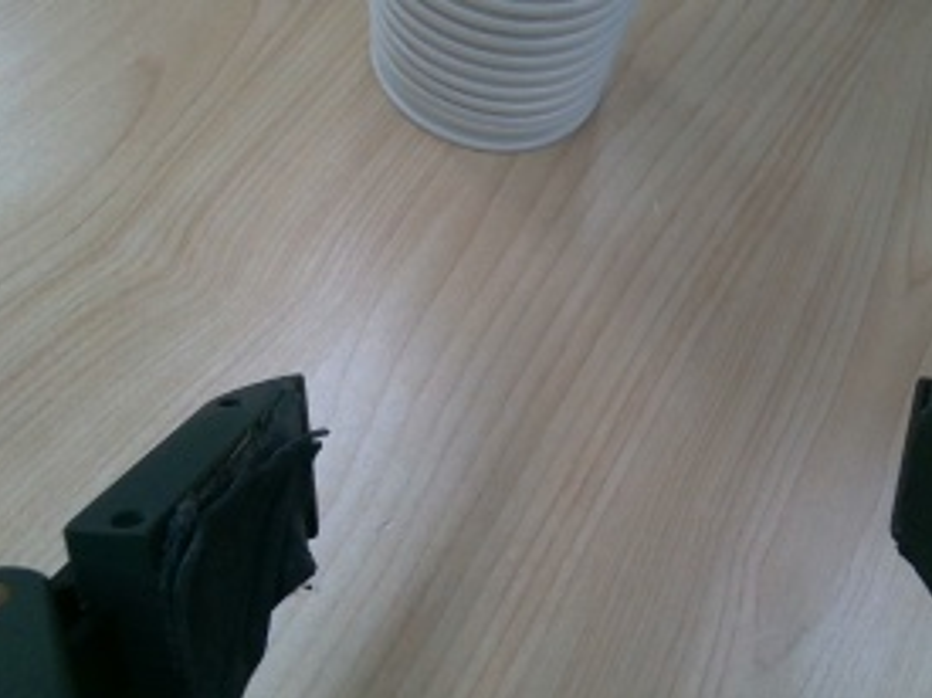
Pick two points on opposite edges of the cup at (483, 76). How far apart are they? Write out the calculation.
Actual size ≈ 6.6 cm
Opposite edges: (377, 76), (608, 76)
Apparent size = 608 - 377 = 231 px
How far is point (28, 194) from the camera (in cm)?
18.7
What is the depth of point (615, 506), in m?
0.184
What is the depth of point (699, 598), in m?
0.179
